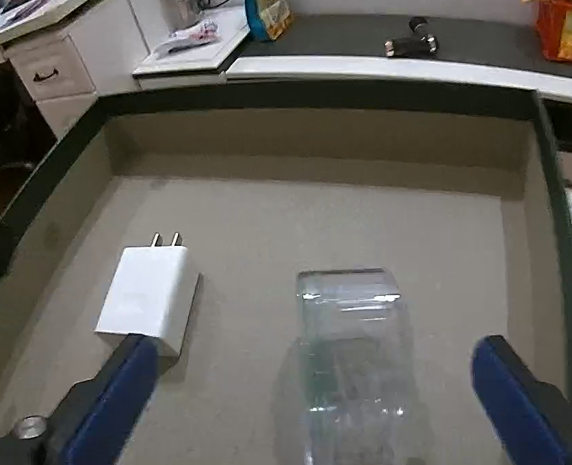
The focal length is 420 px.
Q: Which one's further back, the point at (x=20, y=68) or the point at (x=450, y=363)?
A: point at (x=20, y=68)
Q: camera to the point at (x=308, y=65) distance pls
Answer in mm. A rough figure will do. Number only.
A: 956
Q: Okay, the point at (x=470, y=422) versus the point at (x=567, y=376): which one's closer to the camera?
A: point at (x=567, y=376)
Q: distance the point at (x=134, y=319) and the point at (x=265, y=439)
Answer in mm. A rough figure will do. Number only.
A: 78
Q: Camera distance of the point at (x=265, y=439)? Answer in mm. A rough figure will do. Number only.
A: 157
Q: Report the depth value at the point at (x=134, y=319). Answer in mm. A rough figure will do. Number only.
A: 180
